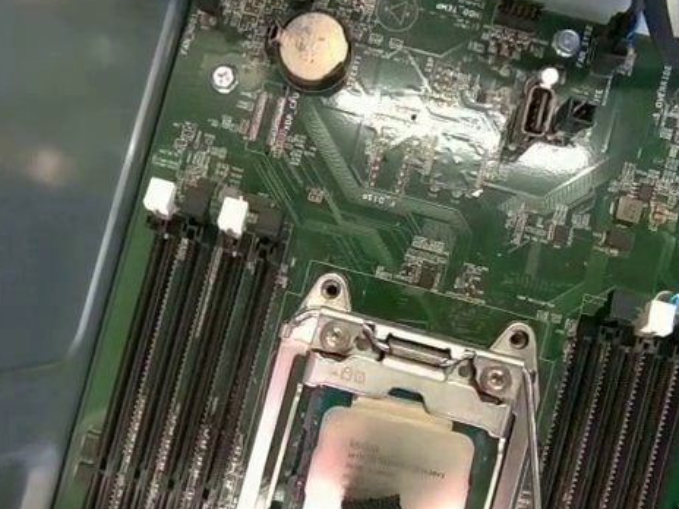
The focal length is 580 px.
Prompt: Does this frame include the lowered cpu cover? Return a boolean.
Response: True

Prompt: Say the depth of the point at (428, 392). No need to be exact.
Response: Approximately 159 mm.

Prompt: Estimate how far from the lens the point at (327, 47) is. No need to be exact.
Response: Approximately 169 mm.

